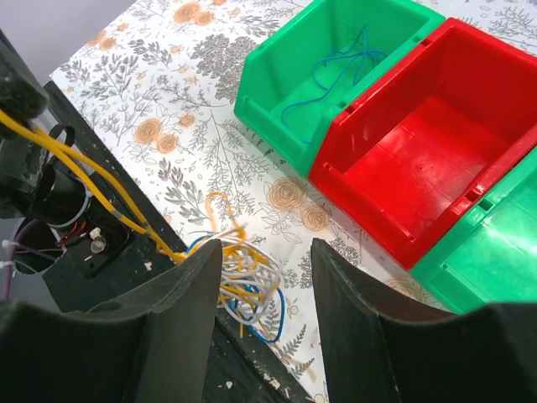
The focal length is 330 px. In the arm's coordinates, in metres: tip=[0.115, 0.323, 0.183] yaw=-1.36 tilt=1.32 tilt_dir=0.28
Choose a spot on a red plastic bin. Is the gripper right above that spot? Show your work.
Red plastic bin: at (409, 157)
Where the gripper would land: (317, 303)
Gap right in the image ≈ 0.098 m
Gap up in the image ≈ 0.134 m
Image right, in the arm's axes = (cos(yaw), sin(yaw)) = (cos(-1.36), sin(-1.36)) = (0.209, -0.978)
Image up, in the arm's axes = (-sin(yaw), cos(yaw)) = (0.978, 0.209)
Move = gap right × image right + gap up × image up = 0.098 × (0.209, -0.978) + 0.134 × (0.978, 0.209) = (0.152, -0.068) m
New position = tip + move = (0.115, 0.323) + (0.152, -0.068) = (0.267, 0.255) m
Length of the move = √(0.152² + (-0.068)²) = 0.167 m
Lined up (within 0.02 m)? 0.167 ≥ 0.02, so no
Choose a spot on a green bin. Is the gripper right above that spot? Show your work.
Green bin: at (277, 81)
Where the gripper would land: (317, 303)
Gap right in the image ≈ -0.026 m
Gap up in the image ≈ 0.232 m
Image right, in the arm's axes = (cos(yaw), sin(yaw)) = (cos(-1.36), sin(-1.36)) = (0.209, -0.978)
Image up, in the arm's axes = (-sin(yaw), cos(yaw)) = (0.978, 0.209)
Move = gap right × image right + gap up × image up = -0.026 × (0.209, -0.978) + 0.232 × (0.978, 0.209) = (0.221, 0.074) m
New position = tip + move = (0.115, 0.323) + (0.221, 0.074) = (0.336, 0.397) m
Length of the move = √(0.221² + 0.074²) = 0.233 m
Lined up (within 0.02 m)? 0.233 ≥ 0.02, so no
